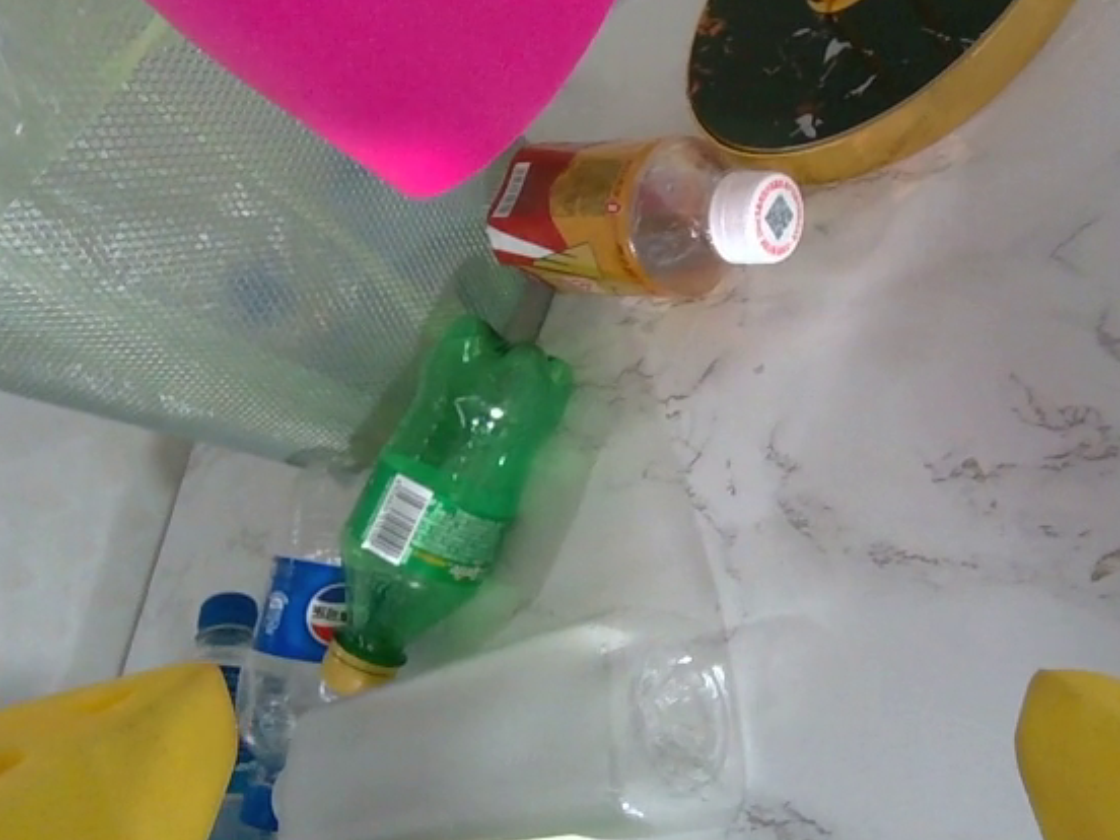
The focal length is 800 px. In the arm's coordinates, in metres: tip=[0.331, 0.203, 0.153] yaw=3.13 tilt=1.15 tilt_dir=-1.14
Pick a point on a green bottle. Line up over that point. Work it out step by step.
Green bottle: pixel (433, 512)
Going straight down, the gripper lands at: (1043, 793)
Gap right in the image ≈ -0.180 m
Gap up in the image ≈ 0.103 m
Image right, in the arm's axes = (cos(yaw), sin(yaw)) = (cos(3.13), sin(3.13)) = (-1.000, 0.012)
Image up, in the arm's axes = (-sin(yaw), cos(yaw)) = (-0.012, -1.000)
Move = gap right × image right + gap up × image up = -0.180 × (-1.000, 0.012) + 0.103 × (-0.012, -1.000) = (0.179, -0.105) m
Target = tip + move = (0.331, 0.203) + (0.179, -0.105) = (0.510, 0.098) m
Length of the move = √(0.179² + (-0.105)²) = 0.208 m
Lined up to begin with (within 0.02 m)? 0.208 ≥ 0.02, so no
